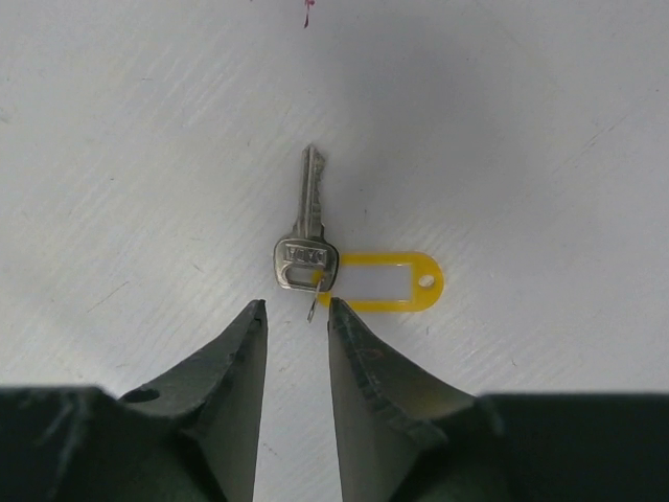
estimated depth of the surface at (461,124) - 15.8 centimetres
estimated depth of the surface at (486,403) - 3.4 centimetres
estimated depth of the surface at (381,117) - 15.8 centimetres
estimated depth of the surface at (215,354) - 9.5 centimetres
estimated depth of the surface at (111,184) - 16.6 centimetres
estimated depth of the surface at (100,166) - 16.4 centimetres
